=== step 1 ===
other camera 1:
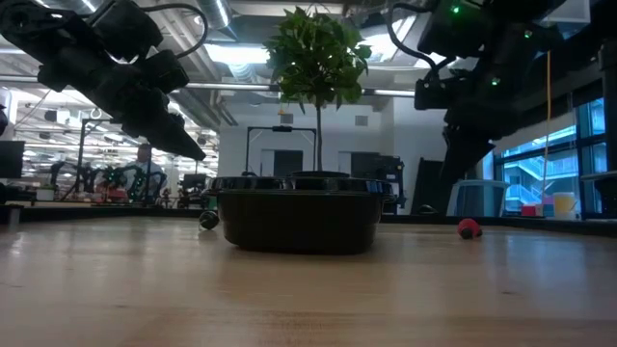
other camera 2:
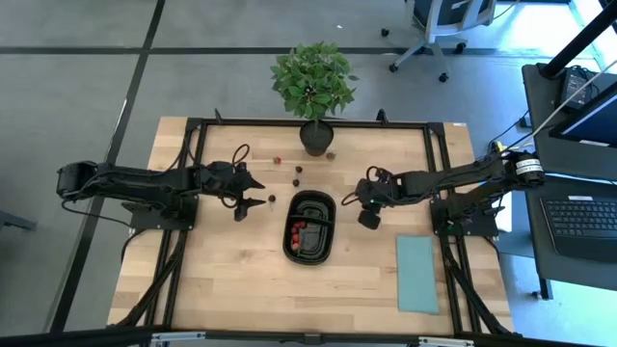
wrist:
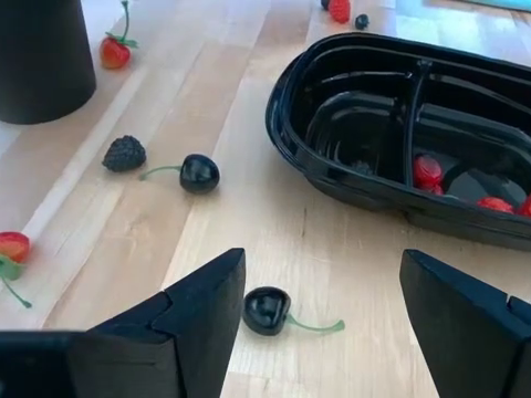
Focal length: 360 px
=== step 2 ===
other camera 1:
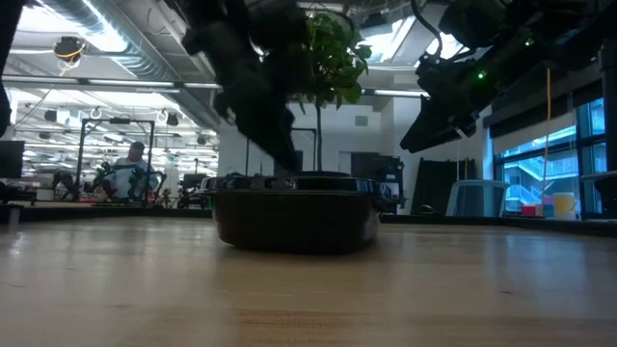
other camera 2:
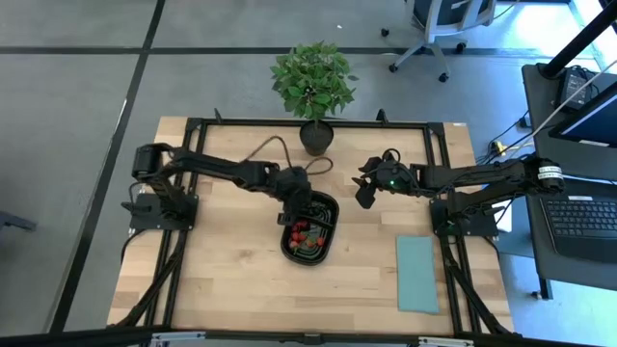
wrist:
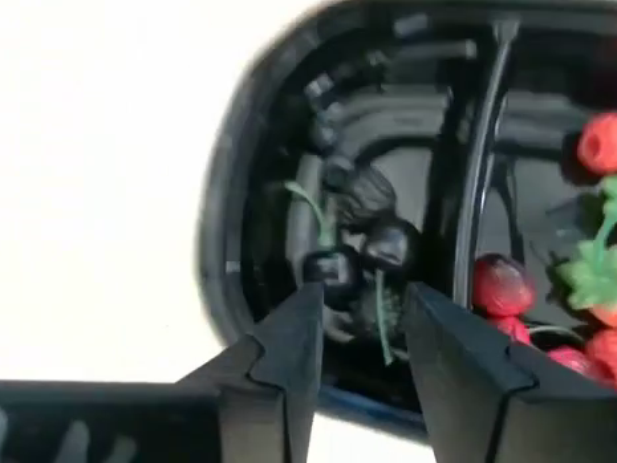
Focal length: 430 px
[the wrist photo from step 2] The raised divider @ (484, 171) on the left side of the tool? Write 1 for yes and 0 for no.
0
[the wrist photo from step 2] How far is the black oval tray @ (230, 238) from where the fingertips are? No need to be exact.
6 cm
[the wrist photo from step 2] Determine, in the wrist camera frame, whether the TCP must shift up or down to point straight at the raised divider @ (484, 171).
up
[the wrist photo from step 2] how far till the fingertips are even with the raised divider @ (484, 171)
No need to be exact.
4 cm
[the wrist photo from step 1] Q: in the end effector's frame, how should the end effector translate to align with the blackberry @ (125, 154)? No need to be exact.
12 cm to the left, then 1 cm up
